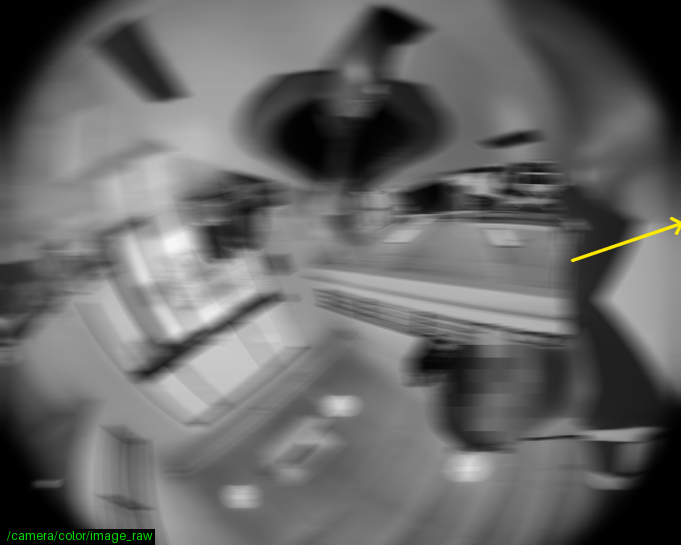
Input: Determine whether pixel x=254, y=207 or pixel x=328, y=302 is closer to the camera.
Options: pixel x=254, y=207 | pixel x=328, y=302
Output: pixel x=254, y=207
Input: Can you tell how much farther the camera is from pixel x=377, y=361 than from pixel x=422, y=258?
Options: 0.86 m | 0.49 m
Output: 0.86 m
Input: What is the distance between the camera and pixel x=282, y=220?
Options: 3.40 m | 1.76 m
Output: 3.40 m
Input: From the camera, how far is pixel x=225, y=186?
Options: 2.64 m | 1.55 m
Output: 2.64 m
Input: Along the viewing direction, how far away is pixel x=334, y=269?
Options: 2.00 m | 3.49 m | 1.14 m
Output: 3.49 m
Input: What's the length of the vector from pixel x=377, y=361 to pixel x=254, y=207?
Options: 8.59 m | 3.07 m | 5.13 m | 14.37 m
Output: 5.13 m
